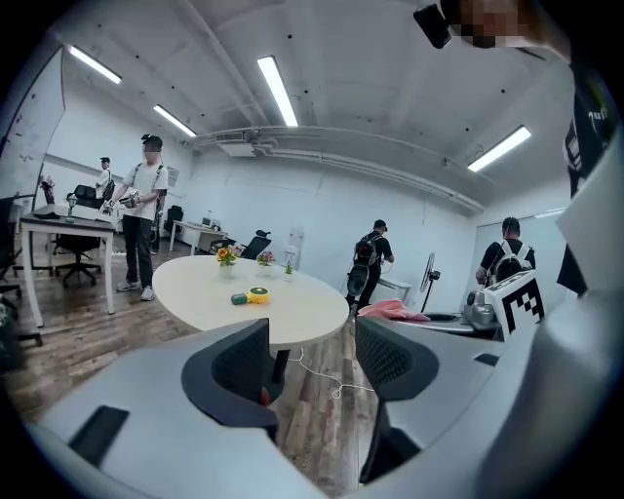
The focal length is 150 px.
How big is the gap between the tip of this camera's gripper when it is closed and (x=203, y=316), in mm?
426

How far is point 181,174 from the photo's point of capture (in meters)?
3.516

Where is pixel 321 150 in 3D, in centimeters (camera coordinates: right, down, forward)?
(21.8, -225.9, 304.5)

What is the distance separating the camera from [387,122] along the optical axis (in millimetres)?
2339

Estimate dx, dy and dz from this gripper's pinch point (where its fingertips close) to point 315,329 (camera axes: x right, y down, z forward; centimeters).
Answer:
(0.4, 21.6, 34.2)

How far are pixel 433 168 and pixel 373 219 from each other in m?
1.975

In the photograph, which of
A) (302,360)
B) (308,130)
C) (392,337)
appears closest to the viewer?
(392,337)

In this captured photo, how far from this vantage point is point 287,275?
36.05 inches

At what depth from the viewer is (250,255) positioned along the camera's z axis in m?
2.652

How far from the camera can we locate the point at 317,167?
336.6cm

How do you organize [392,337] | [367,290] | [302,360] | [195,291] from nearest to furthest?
[392,337] < [195,291] < [302,360] < [367,290]

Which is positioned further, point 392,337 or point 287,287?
point 287,287

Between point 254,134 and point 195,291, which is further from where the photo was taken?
point 254,134

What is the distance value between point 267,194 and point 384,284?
3.276 m

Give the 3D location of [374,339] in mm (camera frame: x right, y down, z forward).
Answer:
(35, 51, 71)

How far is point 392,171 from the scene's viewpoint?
2.515 meters

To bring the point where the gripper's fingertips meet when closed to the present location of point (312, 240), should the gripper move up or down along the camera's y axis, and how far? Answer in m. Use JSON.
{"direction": "up", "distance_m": 0.235}

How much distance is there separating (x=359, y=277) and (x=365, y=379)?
1.420m

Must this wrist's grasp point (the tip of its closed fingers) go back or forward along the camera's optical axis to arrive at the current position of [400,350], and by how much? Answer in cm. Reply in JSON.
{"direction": "back", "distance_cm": 5.8}

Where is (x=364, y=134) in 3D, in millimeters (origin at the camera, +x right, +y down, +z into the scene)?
(905, -1982, 2105)

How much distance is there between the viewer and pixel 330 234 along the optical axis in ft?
10.625

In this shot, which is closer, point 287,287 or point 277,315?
point 277,315

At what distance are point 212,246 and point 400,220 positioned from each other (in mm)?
4256

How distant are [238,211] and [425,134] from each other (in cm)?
481.9

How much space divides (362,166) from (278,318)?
3169 mm

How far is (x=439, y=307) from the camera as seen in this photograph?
2.771 m

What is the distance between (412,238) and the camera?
2.977m
